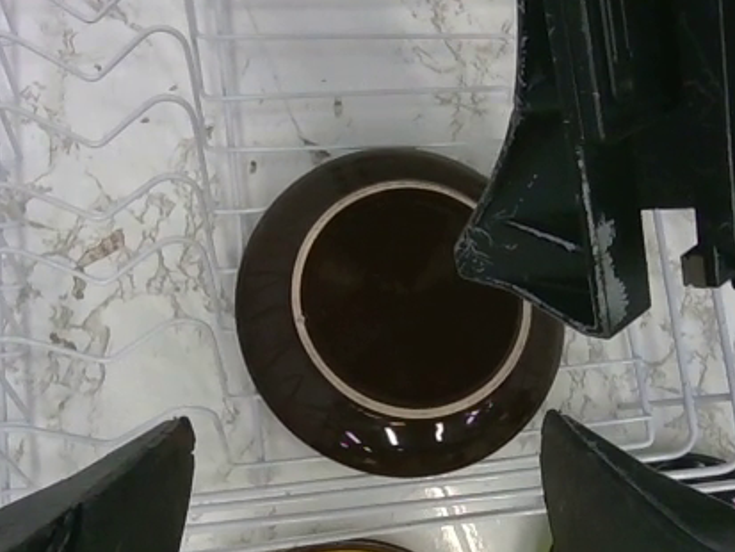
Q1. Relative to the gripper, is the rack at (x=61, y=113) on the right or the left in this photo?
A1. Left.

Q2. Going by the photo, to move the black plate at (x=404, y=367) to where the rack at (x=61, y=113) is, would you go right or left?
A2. Left.

